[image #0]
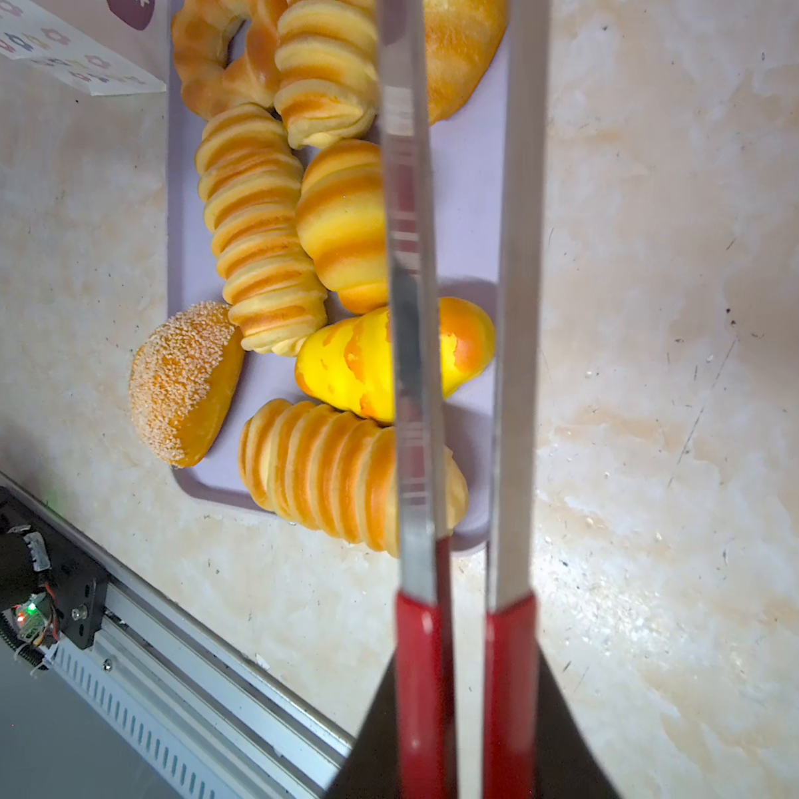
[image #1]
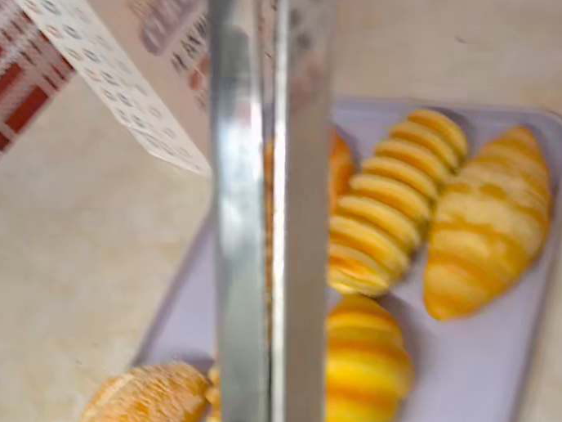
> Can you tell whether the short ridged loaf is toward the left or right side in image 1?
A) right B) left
A) right
